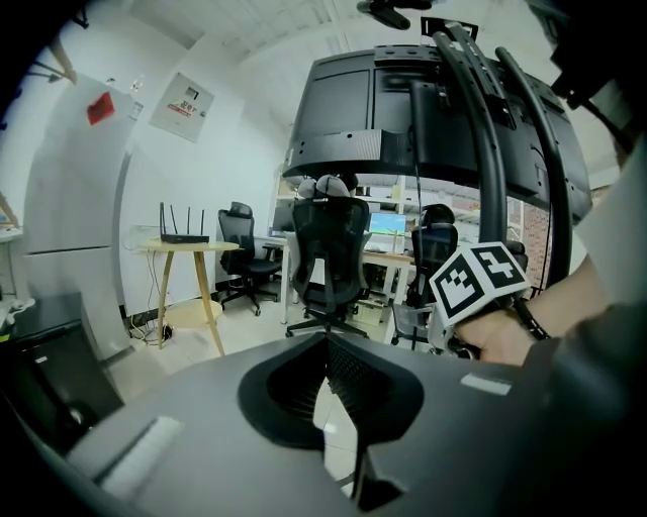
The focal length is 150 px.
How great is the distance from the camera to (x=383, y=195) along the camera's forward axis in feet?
7.78

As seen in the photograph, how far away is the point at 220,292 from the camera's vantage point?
1.73m

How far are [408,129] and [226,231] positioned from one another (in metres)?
1.73

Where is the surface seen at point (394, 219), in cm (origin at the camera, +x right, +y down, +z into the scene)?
(69.7, -37.9, 136.8)

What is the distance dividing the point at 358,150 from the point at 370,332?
1.45 m

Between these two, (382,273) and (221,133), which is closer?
(221,133)

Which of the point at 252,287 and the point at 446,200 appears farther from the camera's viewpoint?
the point at 446,200

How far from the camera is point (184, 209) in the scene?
3.376 feet

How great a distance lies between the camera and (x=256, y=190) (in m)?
1.95

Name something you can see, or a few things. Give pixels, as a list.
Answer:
- screen stand [486, 151]

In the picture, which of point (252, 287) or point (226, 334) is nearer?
point (226, 334)

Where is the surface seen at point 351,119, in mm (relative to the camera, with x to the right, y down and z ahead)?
(85, -413, 354)

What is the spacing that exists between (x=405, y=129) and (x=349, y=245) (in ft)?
2.17

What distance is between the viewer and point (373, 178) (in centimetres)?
214.6

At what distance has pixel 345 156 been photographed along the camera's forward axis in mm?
343

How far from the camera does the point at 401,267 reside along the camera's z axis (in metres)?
0.95

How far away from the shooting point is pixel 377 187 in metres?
2.40

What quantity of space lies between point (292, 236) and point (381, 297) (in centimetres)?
114.4
